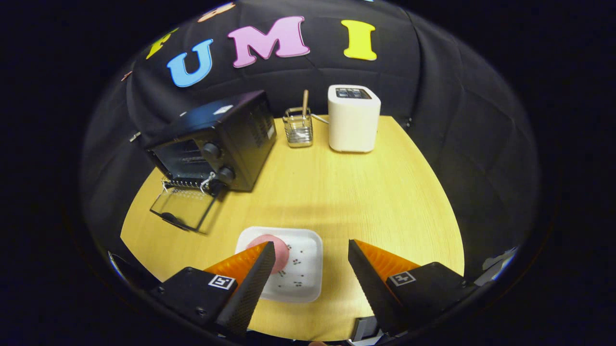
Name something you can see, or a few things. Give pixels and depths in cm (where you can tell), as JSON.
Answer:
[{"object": "white tray", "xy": [308, 269], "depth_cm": 21.8}, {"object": "black toaster oven", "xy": [221, 139], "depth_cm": 23.7}, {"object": "white appliance", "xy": [353, 120], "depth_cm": 32.5}, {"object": "wire holder", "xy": [298, 127]}, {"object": "desk", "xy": [337, 192], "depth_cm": 32.9}]

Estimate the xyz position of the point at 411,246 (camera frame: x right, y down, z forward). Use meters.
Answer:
(0.179, 0.139, 0.219)

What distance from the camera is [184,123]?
0.27 meters

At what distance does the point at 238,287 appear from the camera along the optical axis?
0.204 ft

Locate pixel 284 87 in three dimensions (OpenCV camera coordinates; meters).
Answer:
(-0.130, -0.491, 0.606)

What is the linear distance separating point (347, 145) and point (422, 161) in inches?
9.09

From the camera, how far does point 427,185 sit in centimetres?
31.0

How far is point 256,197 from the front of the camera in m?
0.34

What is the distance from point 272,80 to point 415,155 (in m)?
0.68

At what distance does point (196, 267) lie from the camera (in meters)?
0.21

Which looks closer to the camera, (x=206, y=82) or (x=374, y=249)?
(x=374, y=249)

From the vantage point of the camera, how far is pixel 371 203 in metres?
0.30

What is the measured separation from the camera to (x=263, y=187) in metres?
0.36

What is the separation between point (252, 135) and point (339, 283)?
1.267 ft

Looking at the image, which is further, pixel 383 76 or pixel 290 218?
pixel 383 76

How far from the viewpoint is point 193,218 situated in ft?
0.99

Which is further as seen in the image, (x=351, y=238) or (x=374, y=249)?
(x=351, y=238)

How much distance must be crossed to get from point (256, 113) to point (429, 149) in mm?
892
